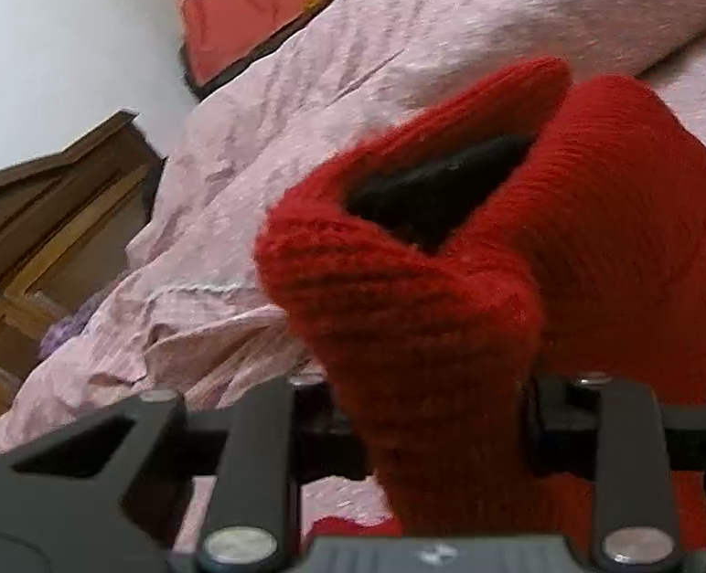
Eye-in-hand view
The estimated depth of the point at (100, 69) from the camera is 231 cm.
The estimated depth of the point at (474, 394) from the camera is 10 cm.
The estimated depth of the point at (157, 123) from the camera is 244 cm.
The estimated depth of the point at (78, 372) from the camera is 96 cm.
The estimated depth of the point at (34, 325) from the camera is 152 cm.
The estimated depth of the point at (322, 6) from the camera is 231 cm.
